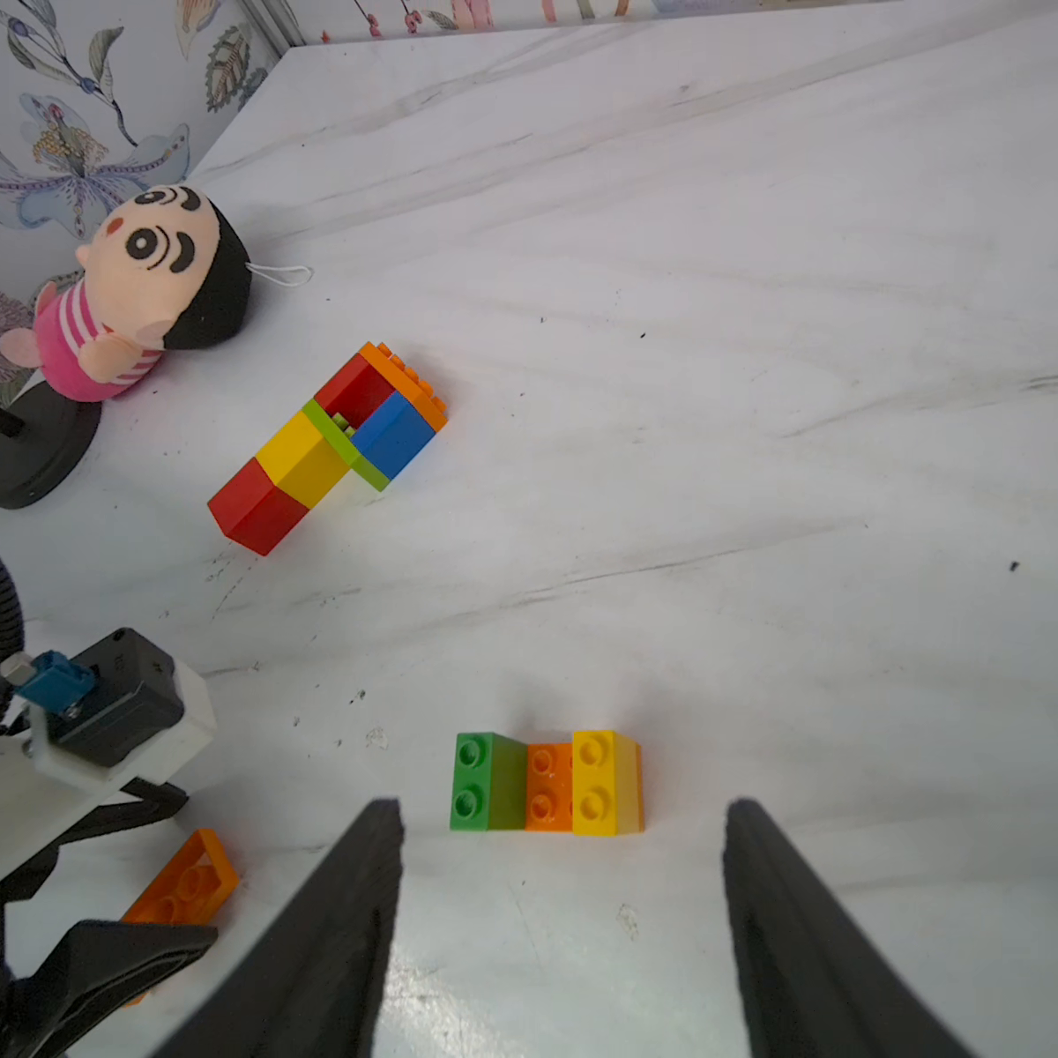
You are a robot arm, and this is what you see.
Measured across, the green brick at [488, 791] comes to 2.8 cm.
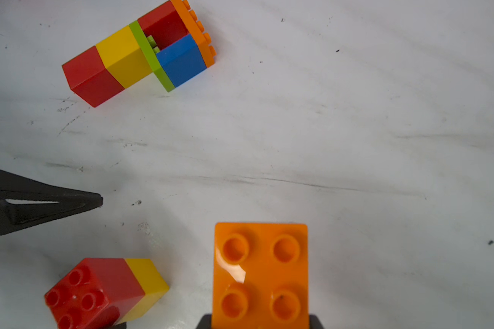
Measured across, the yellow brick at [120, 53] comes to 3.6 cm.
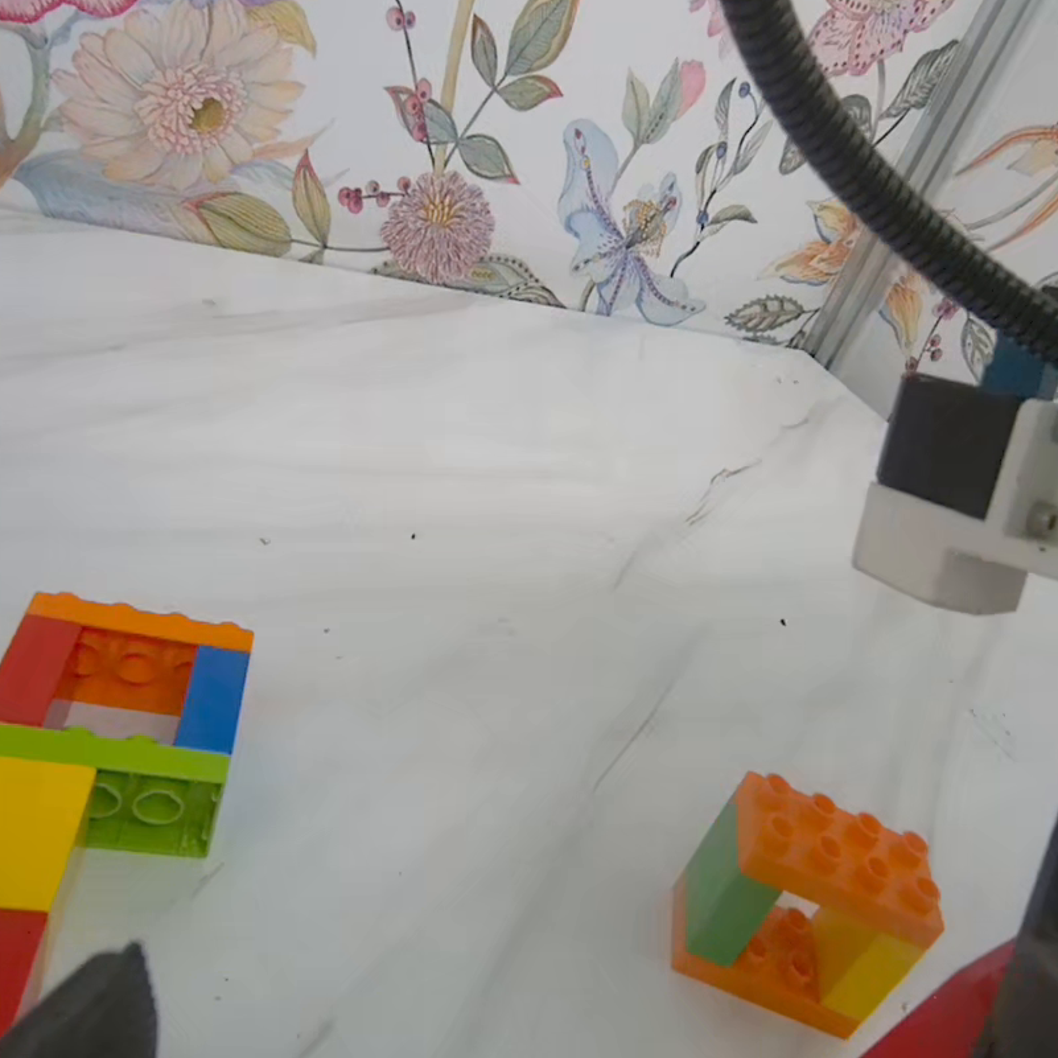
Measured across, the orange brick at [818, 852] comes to 3.1 cm.
